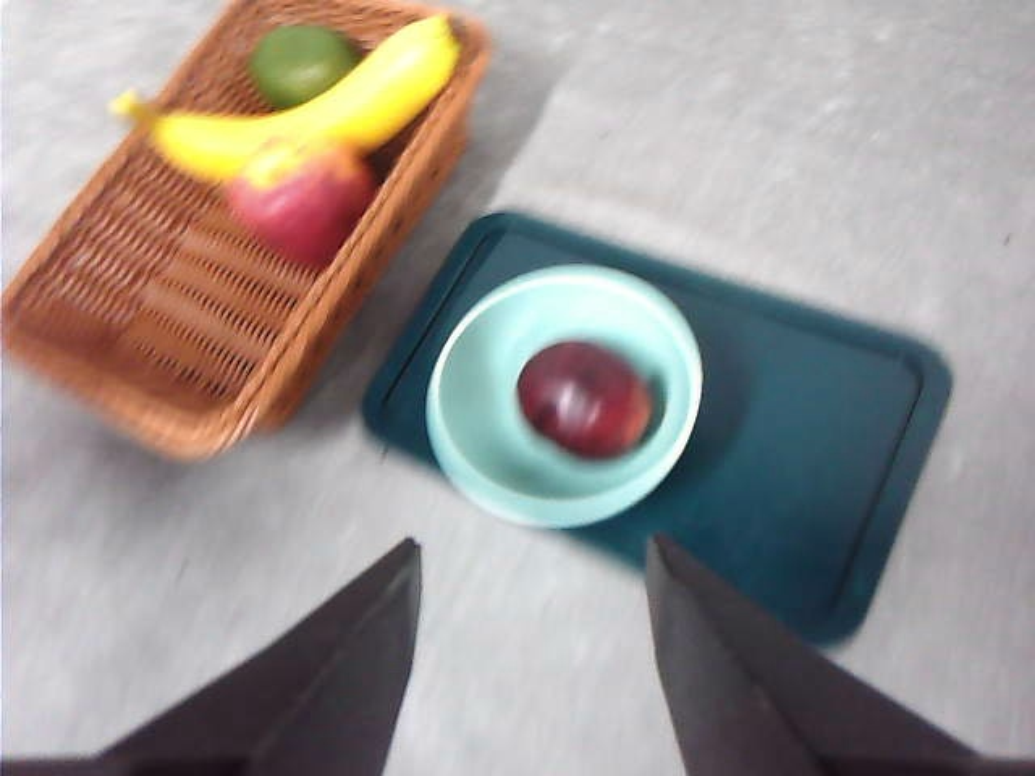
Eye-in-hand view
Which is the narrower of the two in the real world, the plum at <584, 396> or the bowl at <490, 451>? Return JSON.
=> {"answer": "plum"}
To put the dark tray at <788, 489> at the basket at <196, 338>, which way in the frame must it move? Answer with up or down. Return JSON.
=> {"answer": "up"}
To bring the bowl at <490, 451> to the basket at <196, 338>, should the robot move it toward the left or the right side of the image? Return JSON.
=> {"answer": "left"}
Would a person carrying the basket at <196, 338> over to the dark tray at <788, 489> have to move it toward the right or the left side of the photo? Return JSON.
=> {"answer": "right"}
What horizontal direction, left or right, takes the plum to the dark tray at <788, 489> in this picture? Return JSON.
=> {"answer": "right"}
